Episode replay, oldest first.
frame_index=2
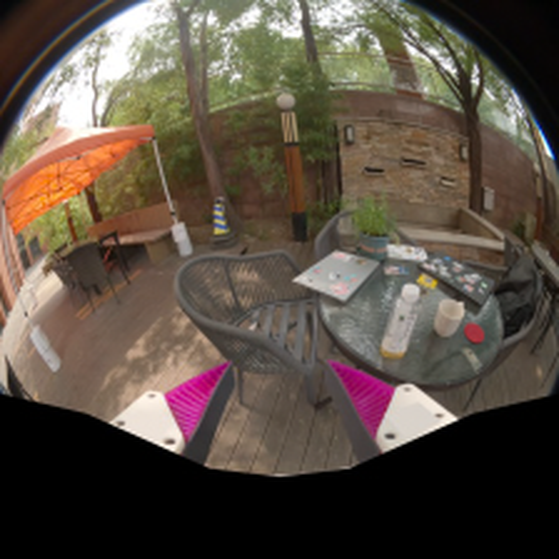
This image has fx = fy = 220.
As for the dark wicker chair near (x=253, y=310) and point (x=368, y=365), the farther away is the dark wicker chair near (x=253, y=310).
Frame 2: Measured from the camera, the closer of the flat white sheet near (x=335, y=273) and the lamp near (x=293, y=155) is the flat white sheet.
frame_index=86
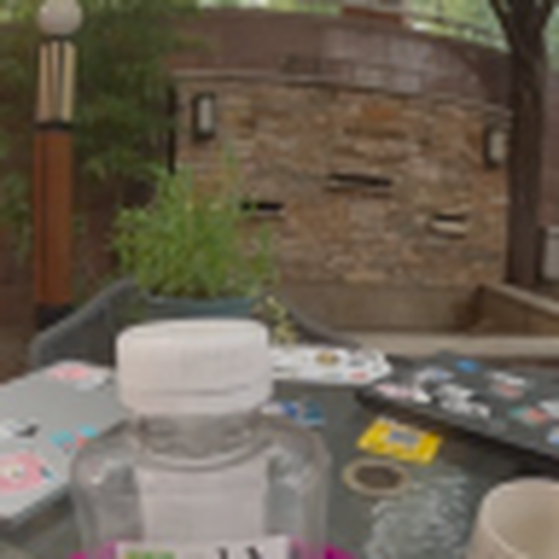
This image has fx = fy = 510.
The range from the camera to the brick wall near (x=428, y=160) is 3.77 m.
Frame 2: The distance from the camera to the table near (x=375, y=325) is 0.61 m.
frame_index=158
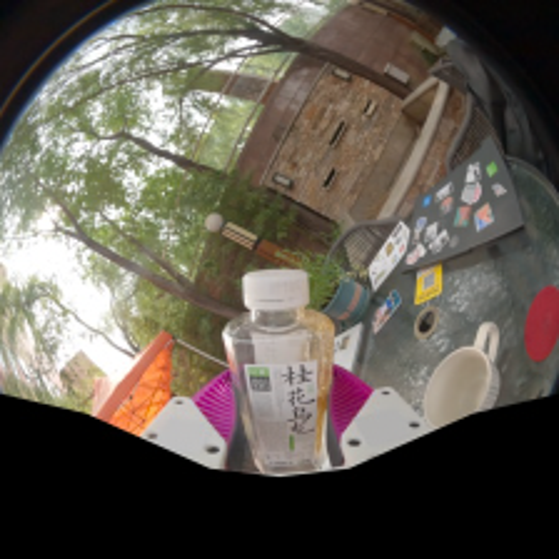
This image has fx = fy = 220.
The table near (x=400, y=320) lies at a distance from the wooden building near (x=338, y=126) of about 3.43 m.
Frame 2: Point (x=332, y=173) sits 3.29 m from the camera.
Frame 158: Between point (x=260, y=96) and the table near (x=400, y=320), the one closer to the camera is the table near (x=400, y=320).
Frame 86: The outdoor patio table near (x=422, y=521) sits 0.37 m from the camera.
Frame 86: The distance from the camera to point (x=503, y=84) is 3.91 m.
